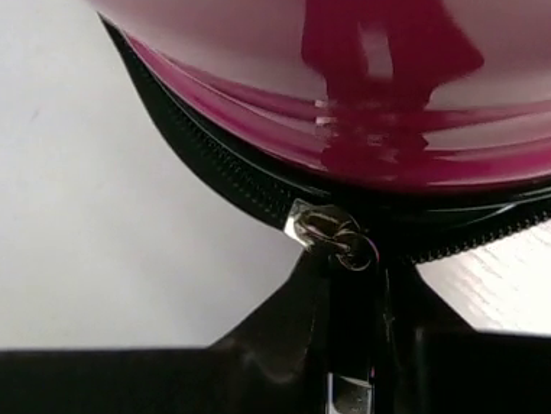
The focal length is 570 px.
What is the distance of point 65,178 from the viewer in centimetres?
26.5

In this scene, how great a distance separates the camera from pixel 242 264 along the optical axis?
0.239 metres

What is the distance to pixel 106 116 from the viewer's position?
0.263m

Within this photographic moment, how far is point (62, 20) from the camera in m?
0.275

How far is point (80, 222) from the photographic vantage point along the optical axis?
26.1cm

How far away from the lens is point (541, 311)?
0.204 metres

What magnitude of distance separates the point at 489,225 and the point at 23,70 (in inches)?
9.06

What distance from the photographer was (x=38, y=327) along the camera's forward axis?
10.28 inches

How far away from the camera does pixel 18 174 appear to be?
0.272 meters

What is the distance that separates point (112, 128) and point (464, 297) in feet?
0.549

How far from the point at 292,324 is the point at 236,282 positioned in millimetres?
149

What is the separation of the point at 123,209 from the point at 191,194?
0.102 feet

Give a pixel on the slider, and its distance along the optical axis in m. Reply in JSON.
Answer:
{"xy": [331, 233], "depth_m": 0.131}

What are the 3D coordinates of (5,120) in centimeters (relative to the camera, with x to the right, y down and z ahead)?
(-12.3, -4.0, 27.7)

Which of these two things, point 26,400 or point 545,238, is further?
point 545,238

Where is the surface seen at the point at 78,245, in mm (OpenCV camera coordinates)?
(-84, 16, 260)

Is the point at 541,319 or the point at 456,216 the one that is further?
the point at 541,319

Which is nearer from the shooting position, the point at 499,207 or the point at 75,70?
the point at 499,207
